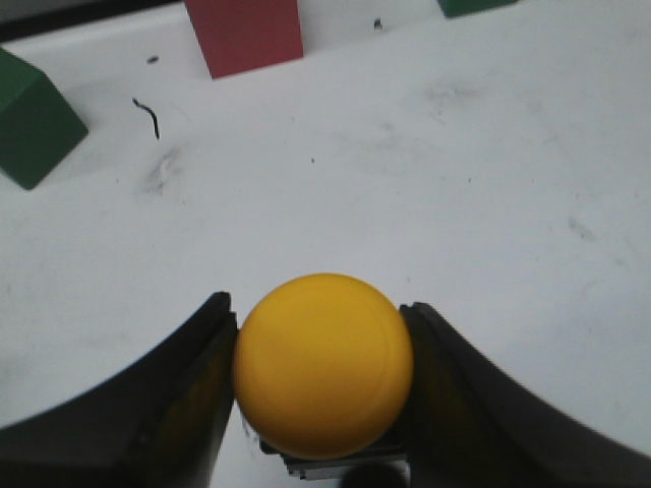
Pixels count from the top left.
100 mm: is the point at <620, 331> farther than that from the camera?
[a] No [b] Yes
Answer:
b
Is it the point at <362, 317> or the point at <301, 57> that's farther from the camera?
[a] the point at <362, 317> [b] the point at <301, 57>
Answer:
b
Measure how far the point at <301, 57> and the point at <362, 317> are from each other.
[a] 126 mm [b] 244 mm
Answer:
b
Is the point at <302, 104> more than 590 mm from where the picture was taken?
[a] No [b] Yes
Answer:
a
